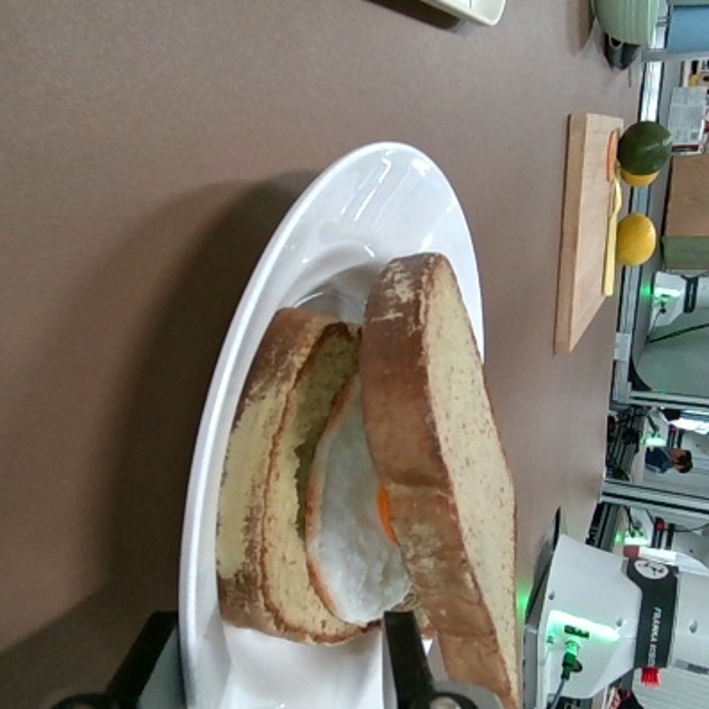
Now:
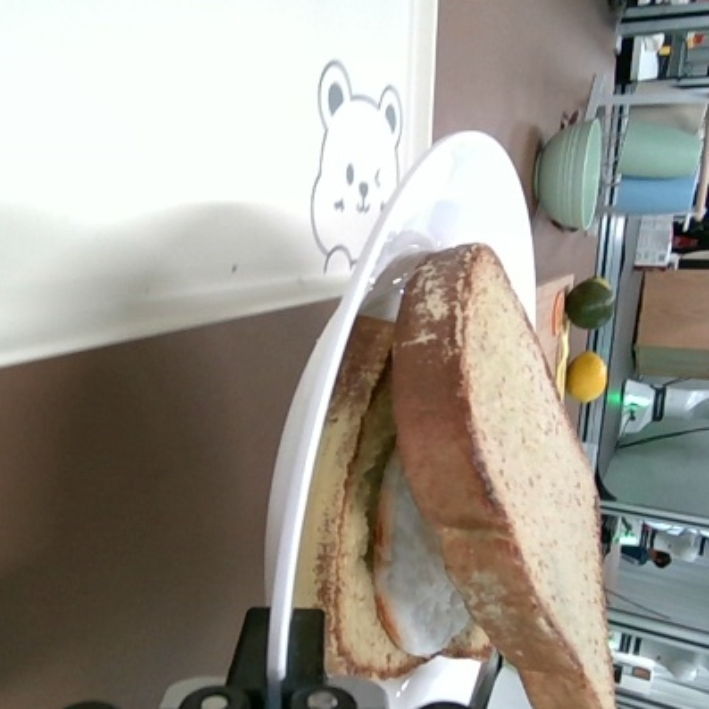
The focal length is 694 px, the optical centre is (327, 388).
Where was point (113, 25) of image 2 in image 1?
out of view
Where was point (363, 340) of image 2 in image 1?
moved
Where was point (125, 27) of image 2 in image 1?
out of view
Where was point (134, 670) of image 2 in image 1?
hidden
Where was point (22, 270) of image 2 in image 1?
out of view
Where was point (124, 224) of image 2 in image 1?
out of view
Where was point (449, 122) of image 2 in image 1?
out of view
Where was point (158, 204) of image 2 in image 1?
out of view
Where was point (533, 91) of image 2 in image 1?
out of view
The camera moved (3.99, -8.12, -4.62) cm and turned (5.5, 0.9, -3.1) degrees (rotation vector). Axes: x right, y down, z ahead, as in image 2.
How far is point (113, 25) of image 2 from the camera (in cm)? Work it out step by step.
In image 1: out of view, so can't triangulate
Estimated depth ~ 20.5 cm
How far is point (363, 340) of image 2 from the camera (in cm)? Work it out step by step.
In image 1: it moved, so can't triangulate
Estimated depth ~ 18.8 cm
